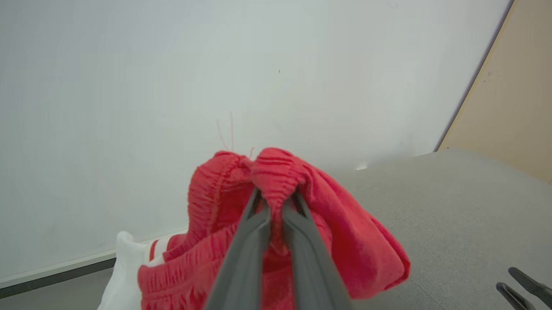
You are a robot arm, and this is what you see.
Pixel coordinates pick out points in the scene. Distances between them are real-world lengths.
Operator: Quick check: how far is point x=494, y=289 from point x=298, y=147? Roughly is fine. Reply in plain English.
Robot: The distance of point x=494, y=289 from point x=298, y=147 is about 63 cm.
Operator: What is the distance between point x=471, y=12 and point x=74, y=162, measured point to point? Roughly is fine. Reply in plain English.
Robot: The distance from point x=471, y=12 to point x=74, y=162 is 164 cm.
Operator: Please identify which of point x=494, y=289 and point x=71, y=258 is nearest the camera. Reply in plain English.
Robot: Checking point x=494, y=289 against point x=71, y=258, the one with less depth is point x=494, y=289.
